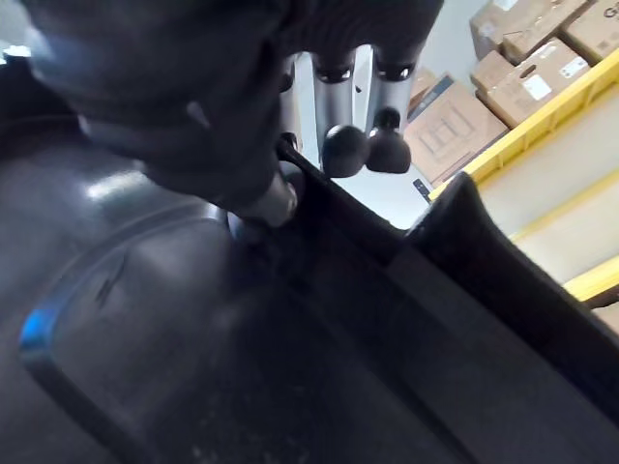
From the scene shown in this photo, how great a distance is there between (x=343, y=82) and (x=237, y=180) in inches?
2.72

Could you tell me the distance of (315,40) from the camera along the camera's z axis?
0.092 metres

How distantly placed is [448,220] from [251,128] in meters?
0.081

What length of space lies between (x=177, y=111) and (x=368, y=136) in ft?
0.320

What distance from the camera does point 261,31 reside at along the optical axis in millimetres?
65

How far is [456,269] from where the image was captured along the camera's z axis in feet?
0.424

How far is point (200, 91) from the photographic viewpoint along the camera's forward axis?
0.068 metres

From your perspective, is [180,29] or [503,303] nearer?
[180,29]

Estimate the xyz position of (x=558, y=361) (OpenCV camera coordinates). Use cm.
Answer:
(13.2, 5.8, 15.4)

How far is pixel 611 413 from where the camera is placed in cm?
12.6

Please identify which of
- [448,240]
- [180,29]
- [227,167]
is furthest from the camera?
[448,240]

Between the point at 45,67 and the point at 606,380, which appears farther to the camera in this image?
the point at 606,380

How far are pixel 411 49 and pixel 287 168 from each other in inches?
2.88

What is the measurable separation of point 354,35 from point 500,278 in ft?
0.332

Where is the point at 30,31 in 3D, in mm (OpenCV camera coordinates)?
(-54, -44, 61)

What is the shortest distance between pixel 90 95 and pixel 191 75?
21 mm

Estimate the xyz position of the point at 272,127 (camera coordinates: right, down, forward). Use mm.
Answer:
(-7, -35, 88)

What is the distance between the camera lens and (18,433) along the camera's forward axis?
170 mm

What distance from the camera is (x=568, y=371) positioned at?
0.153 m

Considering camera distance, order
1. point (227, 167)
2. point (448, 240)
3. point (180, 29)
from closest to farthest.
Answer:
1. point (180, 29)
2. point (227, 167)
3. point (448, 240)

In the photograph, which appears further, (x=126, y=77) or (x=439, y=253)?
(x=439, y=253)

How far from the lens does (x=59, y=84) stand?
62 millimetres

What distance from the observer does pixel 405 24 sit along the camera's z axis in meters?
0.091
